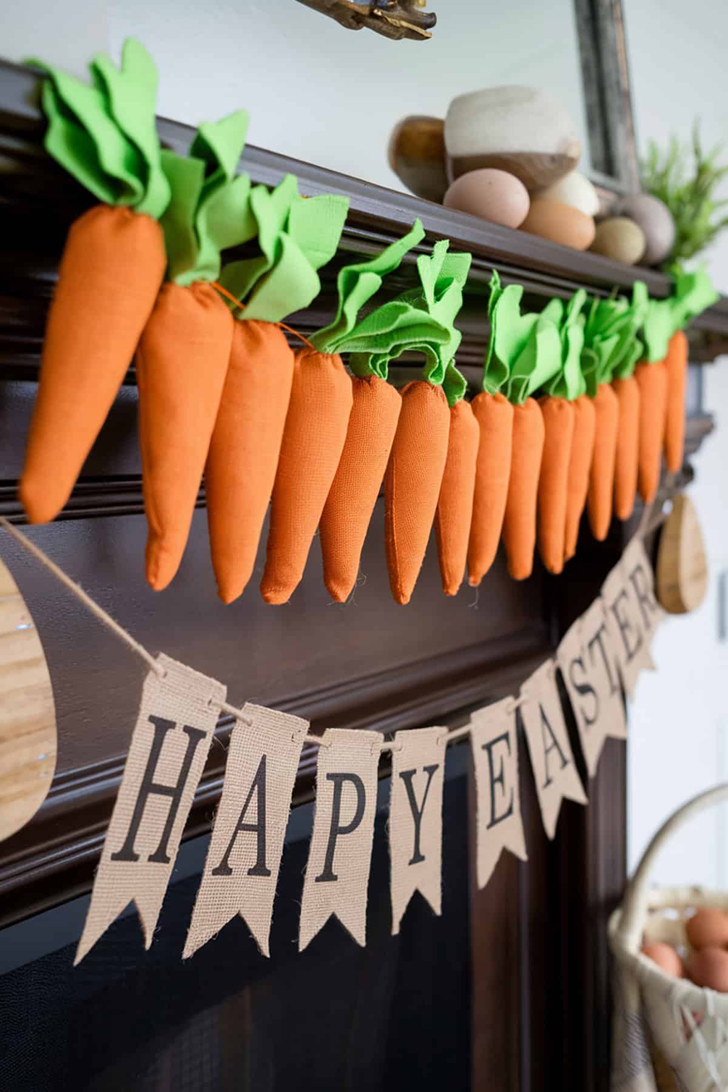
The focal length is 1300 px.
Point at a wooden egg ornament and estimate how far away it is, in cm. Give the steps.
Location: (511, 134)
Endpoints: (445, 125), (580, 145)
Size in the image = √((580 - 445)² + (145 - 125)²) = 136 px
Actual size ≈ 9.9 cm
Depth = focal length · actual size / size in the image = 1300 · 9.9 / 136 = 94.6 cm
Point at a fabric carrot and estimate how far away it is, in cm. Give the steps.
Location: (95, 264)
Endpoints: (53, 517), (131, 38)
Size in the image = √((131 - 53)² + (517 - 38)²) = 485 px
Actual size ≈ 23.8 cm
Depth = focal length · actual size / size in the image = 1300 · 23.8 / 485 = 63.8 cm
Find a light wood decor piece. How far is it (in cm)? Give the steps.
Location: (681, 560)
Endpoints: (680, 613), (682, 494)
Size in the image = √((682 - 680)² + (613 - 494)²) = 119 px
Actual size ≈ 11.9 cm
Depth = focal length · actual size / size in the image = 1300 · 11.9 / 119 = 130.0 cm
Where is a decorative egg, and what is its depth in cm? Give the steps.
Location: (490, 196)
Endpoints: (450, 188), (529, 205)
Size in the image = √((529 - 450)² + (205 - 188)²) = 81 px
Actual size ≈ 5.8 cm
Depth = focal length · actual size / size in the image = 1300 · 5.8 / 81 = 93.1 cm
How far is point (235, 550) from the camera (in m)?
0.716
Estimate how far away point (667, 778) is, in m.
1.486
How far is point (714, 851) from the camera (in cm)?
161.6
